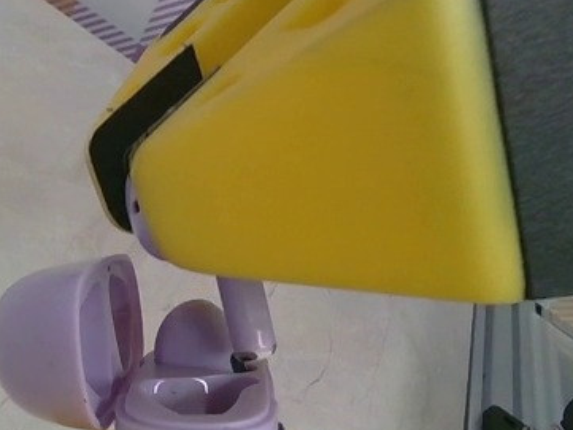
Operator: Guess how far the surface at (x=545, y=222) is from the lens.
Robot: I'd estimate 6.7 cm.
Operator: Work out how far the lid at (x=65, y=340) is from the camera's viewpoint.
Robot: The camera is 7.6 cm from the lid at (x=65, y=340).
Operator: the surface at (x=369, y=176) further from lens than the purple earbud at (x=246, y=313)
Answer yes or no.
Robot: no
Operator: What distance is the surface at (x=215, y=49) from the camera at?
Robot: That's 9.3 cm.
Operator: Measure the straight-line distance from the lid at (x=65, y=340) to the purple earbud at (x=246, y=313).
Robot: Around 2.4 cm.
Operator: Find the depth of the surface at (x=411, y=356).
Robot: 50.5 cm or so.
